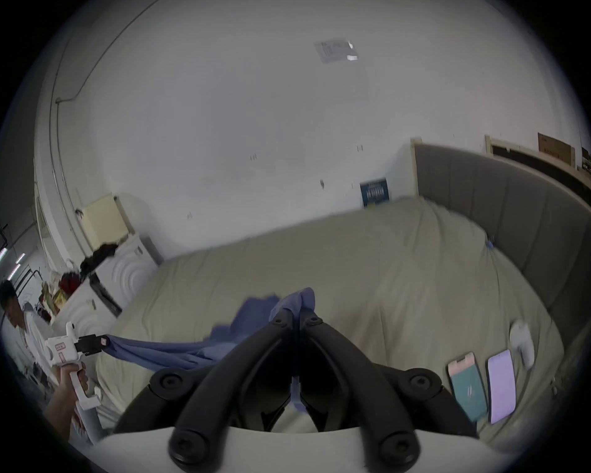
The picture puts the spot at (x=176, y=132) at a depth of 889 mm.
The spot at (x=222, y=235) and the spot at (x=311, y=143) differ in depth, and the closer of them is the spot at (x=311, y=143).
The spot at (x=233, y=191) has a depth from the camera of 1087 mm.
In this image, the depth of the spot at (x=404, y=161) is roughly 904 mm.
